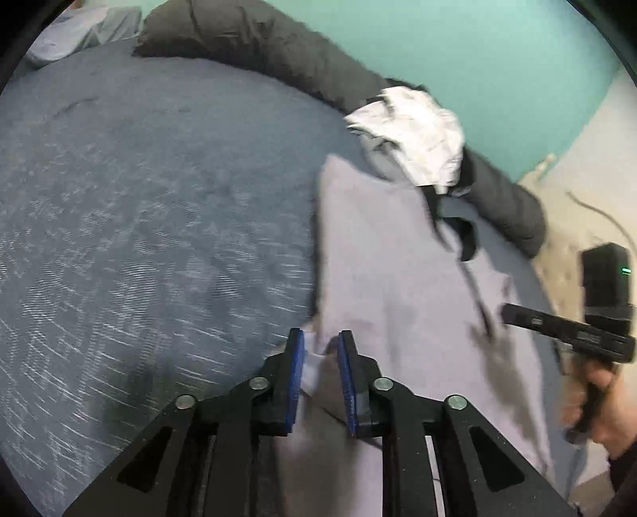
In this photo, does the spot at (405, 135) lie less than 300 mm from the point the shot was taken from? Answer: no
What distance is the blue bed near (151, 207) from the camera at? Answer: 129 mm
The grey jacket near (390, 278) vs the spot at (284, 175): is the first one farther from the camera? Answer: no
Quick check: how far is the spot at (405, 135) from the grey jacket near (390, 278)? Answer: 512 mm
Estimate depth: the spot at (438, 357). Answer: 173 mm
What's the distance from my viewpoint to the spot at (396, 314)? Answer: 173 mm
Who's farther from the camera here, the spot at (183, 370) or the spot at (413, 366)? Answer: the spot at (413, 366)
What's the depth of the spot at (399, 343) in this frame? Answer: 160 mm
